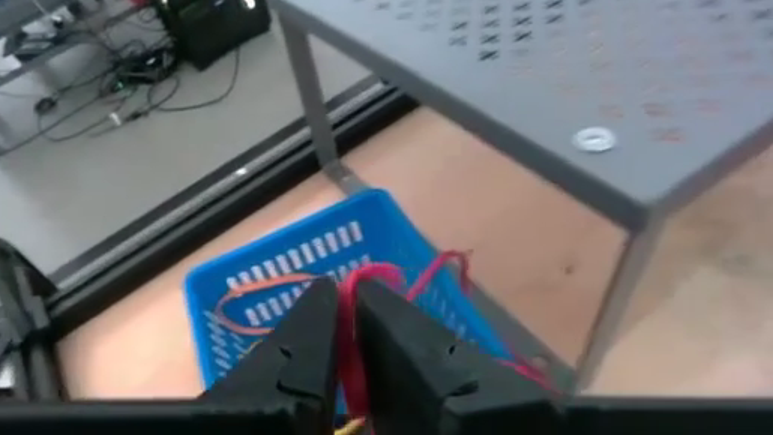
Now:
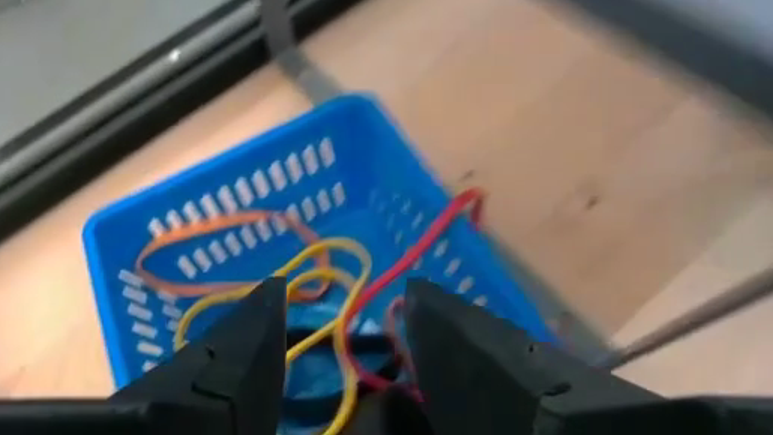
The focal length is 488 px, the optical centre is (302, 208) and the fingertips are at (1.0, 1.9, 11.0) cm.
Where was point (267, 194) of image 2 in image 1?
[313, 260]
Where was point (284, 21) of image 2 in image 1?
[330, 140]
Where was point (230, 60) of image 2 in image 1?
[286, 171]
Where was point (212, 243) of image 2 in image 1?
[271, 299]
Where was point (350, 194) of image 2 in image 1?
[374, 262]
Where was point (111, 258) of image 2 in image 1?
[201, 301]
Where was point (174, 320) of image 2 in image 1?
[242, 354]
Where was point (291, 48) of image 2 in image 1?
[335, 160]
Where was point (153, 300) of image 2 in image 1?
[228, 337]
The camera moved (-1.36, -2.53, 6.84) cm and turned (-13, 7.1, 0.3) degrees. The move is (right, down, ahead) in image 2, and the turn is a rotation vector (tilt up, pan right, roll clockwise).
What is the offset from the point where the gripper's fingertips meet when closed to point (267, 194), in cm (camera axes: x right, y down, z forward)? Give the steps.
Match in image 1: (313, 260)
Lens distortion: small
Without the rotation = (313, 260) rotated by (13, -7.1, -0.3) degrees = (252, 149)
Disparity in y = 149 − 194 = -45 px
Pixels from centre = 149 − 208 = -59 px
Depth = (focal length × move down − pixels from centre × move ahead) / disparity = (488 × (-2.53) − (-59) × 6.84) / (-45) = (-1234.64 − (-403.56)) / (-45) = -831.08 / (-45) = 18.5 cm
Right of the camera = (x − centre x) × depth / focal length = (267 − 302) × 18.5 / 488 = -1.3 cm
Down from the camera = (y − centre y) × depth / focal length = (194 − 208) × 18.5 / 488 = -0.5 cm
From the fingertips = (right, down, depth) − fingertips = (-1.3, -0.5, 18.5) − (1.0, 1.9, 11.0) = (-2.3, -2.4, 7.5) cm
Between the fingers? no
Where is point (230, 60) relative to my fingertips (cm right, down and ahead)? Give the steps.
Match in image 1: (286, 171)
Lens distortion: small
Without the rotation = (286, 171) rotated by (13, -7.1, -0.3) degrees = (222, 55)
Disparity in x = 222 − 230 = -8 px, too small to triangulate
Depth by eye ≈ 25.5 cm
Right of the camera = (x − centre x) × depth / focal length = (230 − 302) × 25.5 / 488 = -3.8 cm
Down from the camera = (y − centre y) × depth / focal length = (60 − 208) × 25.5 / 488 = -7.7 cm
From the fingertips = (right, down, depth) − fingertips = (-3.8, -7.7, 25.5) − (1.0, 1.9, 11.0) = (-4.8, -9.6, 14.5) cm
Between the fingers? no
